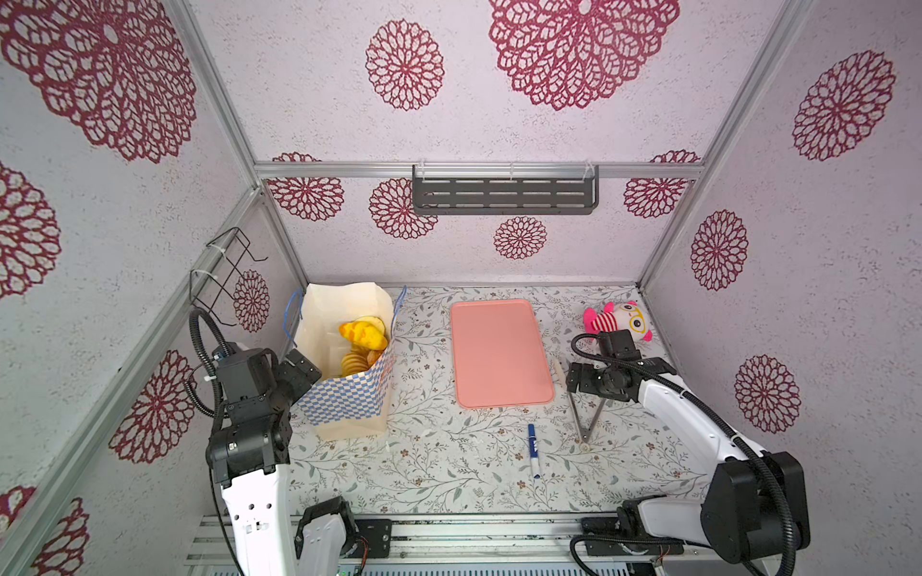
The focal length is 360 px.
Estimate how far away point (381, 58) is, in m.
0.77
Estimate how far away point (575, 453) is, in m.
0.88
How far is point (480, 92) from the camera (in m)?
0.82
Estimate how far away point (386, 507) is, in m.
0.80
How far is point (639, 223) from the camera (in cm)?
110.8
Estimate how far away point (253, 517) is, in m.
0.40
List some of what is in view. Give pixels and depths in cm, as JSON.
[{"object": "black wire rack", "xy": [230, 250], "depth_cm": 82.9}]
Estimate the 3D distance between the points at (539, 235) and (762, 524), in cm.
89.0
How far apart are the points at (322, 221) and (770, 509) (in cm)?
115.5
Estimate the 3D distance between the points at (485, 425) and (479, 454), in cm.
7.7
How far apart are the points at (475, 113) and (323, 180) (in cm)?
44.7
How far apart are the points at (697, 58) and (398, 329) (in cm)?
99.1
